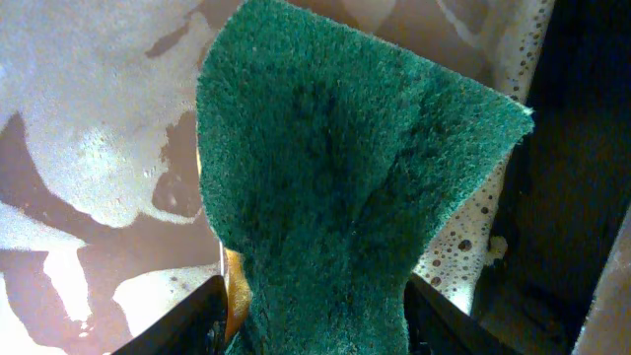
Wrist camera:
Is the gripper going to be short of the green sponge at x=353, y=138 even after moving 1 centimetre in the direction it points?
yep
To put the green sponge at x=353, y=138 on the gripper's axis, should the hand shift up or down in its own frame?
up
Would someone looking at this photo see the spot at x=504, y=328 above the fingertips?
nope
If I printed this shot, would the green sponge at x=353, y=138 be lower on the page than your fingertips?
nope
